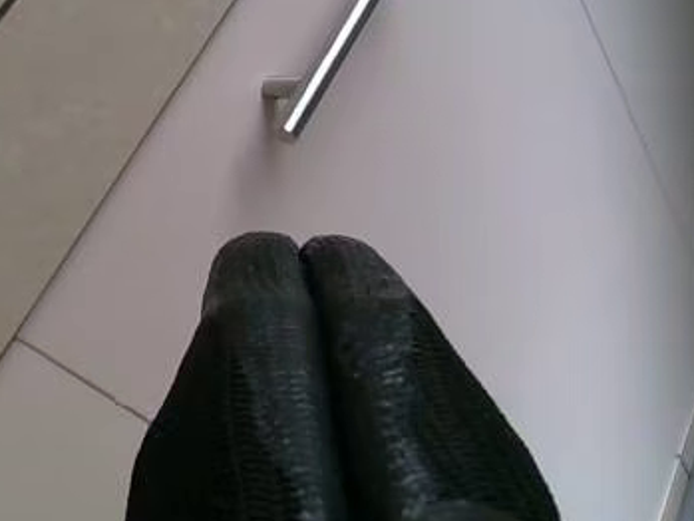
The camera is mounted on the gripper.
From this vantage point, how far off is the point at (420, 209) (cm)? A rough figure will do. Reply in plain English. 43 cm, roughly.
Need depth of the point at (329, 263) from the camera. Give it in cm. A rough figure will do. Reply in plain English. Roughly 8 cm from the viewpoint.
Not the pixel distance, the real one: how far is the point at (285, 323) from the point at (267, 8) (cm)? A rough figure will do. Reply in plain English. Around 28 cm.
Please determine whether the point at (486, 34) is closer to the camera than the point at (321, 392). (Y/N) N
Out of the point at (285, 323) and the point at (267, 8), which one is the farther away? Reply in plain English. The farther one is the point at (267, 8).
